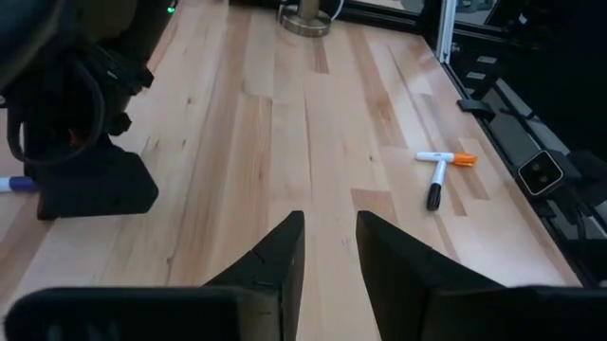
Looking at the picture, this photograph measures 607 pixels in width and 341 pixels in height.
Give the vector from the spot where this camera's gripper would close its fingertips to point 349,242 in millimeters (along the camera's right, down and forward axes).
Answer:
(31, 46, 181)

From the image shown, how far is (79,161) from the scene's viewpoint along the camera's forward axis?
0.636 ft

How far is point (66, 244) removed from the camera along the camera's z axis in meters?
0.239

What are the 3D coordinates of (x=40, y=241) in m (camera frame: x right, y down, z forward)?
(-0.206, 0.053, 0.236)

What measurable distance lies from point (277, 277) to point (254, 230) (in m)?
0.223

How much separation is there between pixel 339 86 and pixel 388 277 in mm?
418

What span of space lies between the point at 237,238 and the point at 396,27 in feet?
1.924

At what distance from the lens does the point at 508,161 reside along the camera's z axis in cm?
41.9

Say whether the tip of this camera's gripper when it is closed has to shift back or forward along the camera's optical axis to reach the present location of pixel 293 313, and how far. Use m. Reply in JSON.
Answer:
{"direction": "back", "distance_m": 0.031}

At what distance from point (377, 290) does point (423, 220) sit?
260mm

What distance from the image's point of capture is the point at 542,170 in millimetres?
360

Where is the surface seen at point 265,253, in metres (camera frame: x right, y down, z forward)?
(-0.010, 0.019, 0.073)

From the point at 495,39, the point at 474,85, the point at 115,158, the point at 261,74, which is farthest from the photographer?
the point at 474,85

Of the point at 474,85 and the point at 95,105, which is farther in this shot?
the point at 474,85

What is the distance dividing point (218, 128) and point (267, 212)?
0.127 metres

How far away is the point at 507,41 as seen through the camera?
0.682 meters

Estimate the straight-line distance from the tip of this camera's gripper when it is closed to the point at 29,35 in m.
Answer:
0.150

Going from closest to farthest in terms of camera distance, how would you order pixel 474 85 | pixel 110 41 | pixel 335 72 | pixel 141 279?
pixel 110 41
pixel 141 279
pixel 335 72
pixel 474 85

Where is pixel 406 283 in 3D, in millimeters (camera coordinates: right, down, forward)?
(23, 25, 69)

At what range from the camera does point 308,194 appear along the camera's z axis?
0.318 meters

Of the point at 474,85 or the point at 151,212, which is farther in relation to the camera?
the point at 474,85

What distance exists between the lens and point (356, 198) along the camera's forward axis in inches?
12.88

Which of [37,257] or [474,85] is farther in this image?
[474,85]

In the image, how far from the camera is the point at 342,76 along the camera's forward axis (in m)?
0.487

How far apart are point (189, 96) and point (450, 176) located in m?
0.341

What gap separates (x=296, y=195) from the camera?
0.314 meters

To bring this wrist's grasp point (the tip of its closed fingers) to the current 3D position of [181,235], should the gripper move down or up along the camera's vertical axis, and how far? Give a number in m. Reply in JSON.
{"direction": "down", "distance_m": 0.034}
